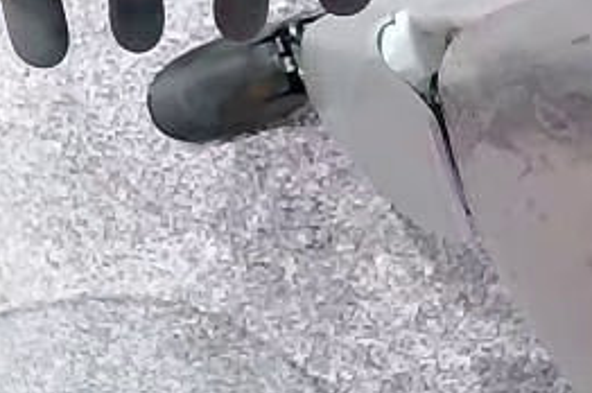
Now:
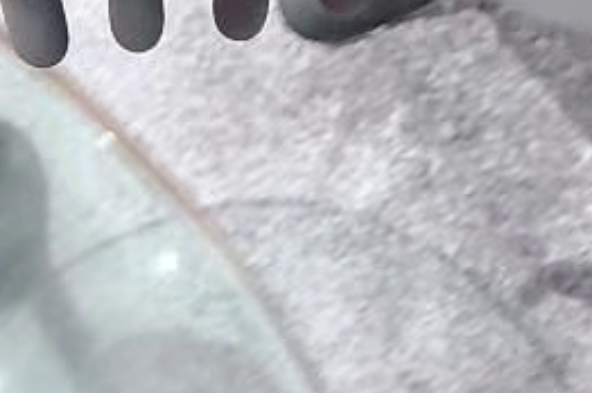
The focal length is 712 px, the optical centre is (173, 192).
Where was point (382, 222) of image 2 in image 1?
[237, 326]
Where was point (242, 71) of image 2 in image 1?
[108, 162]
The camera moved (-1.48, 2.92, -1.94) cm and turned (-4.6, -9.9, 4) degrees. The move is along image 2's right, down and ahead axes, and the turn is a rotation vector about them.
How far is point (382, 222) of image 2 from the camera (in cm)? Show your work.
Match in image 1: (237, 326)
Lens distortion: small
Without the rotation = (237, 326) rotated by (4.6, 9.9, -4) degrees = (370, 262)
Disparity in y = 262 - 222 = 40 px
Pixels from centre = 262 - 192 = 70 px
Depth = (focal length * move down - pixels from centre * move ahead) / disparity = (712 * 2.92 - 70 * (-1.94)) / 40 = (2079.04 - (-135.8)) / 40 = 2214.84 / 40 = 55.4 cm
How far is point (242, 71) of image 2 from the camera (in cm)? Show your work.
Match in image 1: (108, 162)
Lens distortion: small
Without the rotation = (108, 162) rotated by (4.6, 9.9, -4) degrees = (227, 105)
Disparity in y = 105 - 71 = 34 px
Pixels from centre = 105 - 192 = -87 px
Depth = (focal length * move down - pixels from centre * move ahead) / disparity = (712 * 2.92 - (-87) * (-1.94)) / 34 = (2079.04 - 168.78) / 34 = 1910.26 / 34 = 56.2 cm
